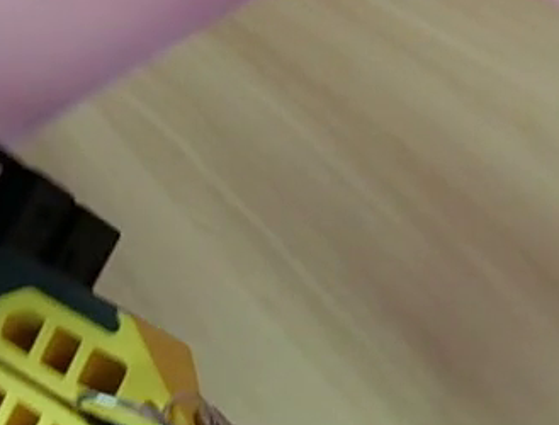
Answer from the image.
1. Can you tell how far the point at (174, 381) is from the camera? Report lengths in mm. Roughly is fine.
170 mm
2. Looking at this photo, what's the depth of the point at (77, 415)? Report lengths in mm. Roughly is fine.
162 mm
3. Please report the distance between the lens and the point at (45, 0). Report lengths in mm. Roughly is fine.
765 mm
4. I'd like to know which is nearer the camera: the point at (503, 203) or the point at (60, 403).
the point at (60, 403)
